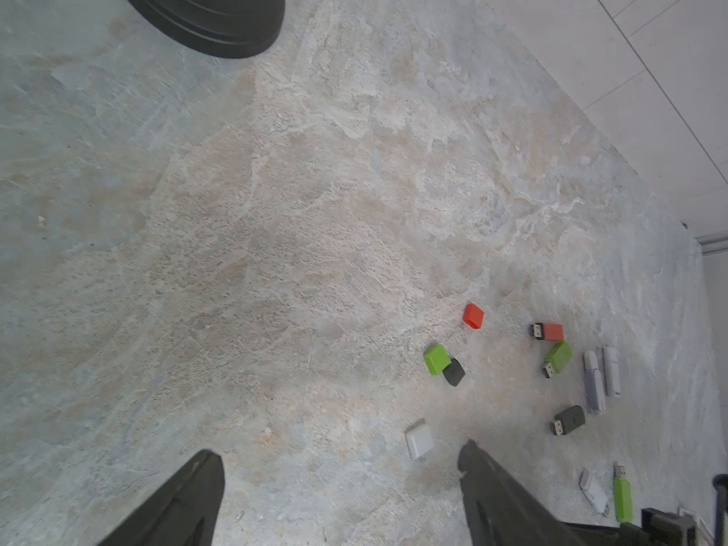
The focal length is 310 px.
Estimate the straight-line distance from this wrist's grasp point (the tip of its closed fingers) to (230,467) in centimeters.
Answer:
10.3

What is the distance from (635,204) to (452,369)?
507mm

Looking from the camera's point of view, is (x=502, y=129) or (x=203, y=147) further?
(x=502, y=129)

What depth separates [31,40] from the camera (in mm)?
150

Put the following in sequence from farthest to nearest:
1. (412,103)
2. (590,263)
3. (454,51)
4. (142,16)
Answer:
(590,263) > (454,51) > (412,103) > (142,16)

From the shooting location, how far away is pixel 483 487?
7.6 cm

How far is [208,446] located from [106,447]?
4.5 centimetres

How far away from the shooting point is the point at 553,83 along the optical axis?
0.453 meters

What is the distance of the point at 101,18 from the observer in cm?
17.0

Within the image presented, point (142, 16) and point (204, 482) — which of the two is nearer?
point (204, 482)

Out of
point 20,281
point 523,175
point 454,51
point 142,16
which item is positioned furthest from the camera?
point 523,175

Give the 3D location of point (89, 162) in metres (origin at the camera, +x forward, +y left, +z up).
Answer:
(0.152, 0.144, 0.054)

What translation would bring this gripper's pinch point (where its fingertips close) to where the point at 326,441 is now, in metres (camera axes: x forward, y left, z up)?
(0.096, 0.018, -0.046)

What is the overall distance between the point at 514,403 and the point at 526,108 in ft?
1.087

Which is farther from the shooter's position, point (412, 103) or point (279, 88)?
point (412, 103)

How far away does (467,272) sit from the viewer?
292 mm

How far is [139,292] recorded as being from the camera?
5.97 inches

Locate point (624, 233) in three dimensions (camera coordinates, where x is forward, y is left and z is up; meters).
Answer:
(0.494, -0.392, 0.055)

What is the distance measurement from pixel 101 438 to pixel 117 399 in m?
0.017

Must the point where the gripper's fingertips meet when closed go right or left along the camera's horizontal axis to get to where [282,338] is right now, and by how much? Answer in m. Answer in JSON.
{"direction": "left", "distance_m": 0.045}

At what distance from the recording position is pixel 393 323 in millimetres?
235

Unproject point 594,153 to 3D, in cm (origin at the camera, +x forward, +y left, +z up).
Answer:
(48.8, -34.1, 16.6)

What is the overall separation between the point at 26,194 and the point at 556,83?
57.8 centimetres

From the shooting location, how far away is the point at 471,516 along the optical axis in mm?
84

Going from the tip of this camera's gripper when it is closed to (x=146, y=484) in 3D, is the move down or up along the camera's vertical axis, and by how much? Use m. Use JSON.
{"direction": "down", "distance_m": 0.042}

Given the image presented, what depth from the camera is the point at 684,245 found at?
635mm

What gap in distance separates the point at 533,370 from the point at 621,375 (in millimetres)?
188
